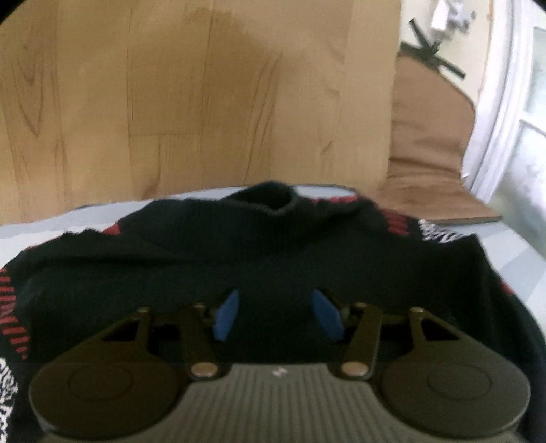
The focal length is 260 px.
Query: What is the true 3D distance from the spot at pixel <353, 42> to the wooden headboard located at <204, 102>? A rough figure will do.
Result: 21 centimetres.
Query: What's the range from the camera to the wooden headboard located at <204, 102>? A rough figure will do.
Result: 25 centimetres.
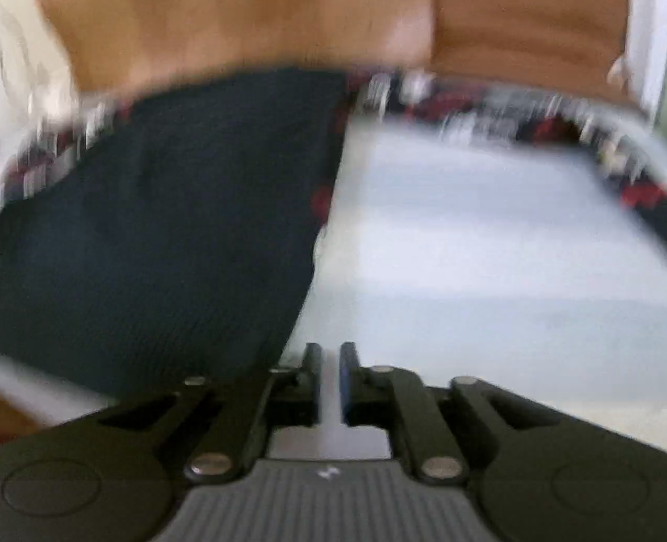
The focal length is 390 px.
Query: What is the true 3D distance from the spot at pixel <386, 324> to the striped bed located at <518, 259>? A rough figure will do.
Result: 8 centimetres.
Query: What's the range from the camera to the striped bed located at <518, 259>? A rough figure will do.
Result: 19 centimetres.
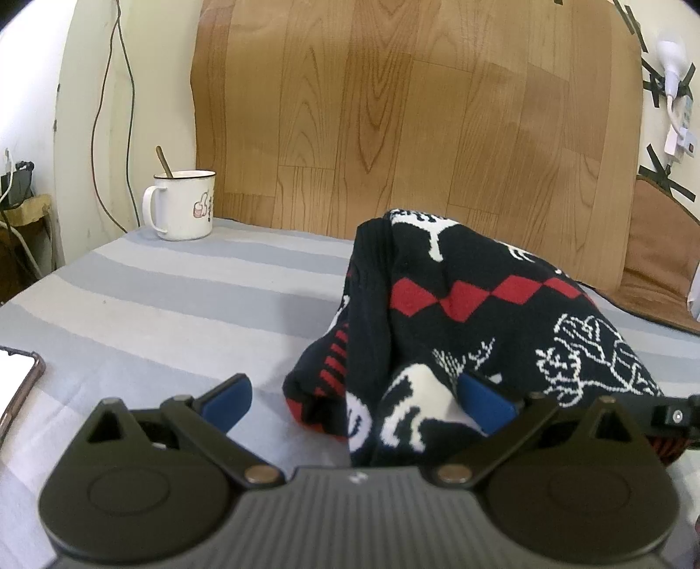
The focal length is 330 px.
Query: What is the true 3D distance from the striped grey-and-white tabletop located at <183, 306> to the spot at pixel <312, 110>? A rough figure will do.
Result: 33 centimetres.
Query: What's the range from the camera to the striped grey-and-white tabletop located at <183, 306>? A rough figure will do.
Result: 25 centimetres.
